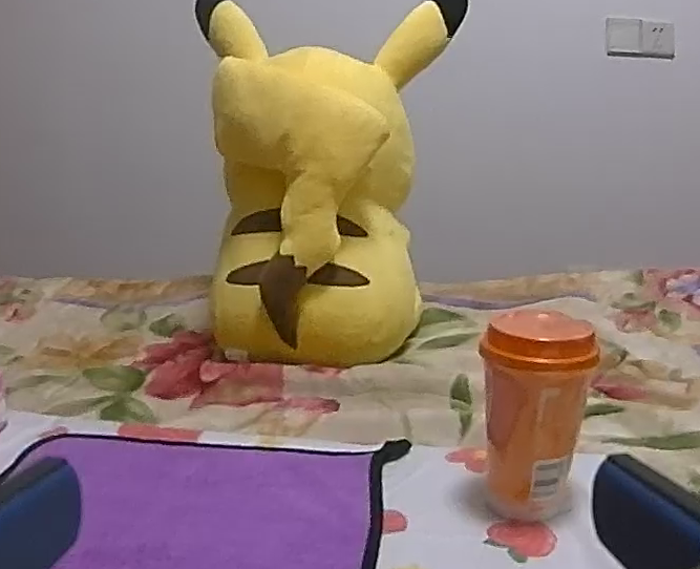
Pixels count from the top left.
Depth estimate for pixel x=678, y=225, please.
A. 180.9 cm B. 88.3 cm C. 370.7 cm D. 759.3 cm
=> A
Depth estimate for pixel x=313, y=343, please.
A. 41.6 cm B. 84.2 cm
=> B
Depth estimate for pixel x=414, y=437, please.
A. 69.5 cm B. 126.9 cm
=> A
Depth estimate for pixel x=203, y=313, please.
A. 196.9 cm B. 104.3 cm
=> B
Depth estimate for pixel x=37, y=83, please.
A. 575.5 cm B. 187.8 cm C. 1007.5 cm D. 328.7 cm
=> B
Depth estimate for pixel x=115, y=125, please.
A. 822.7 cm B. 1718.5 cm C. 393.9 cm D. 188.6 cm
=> D
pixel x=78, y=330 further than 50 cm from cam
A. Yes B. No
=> A
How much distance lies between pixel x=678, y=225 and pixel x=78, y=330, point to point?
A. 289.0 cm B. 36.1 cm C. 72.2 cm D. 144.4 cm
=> D
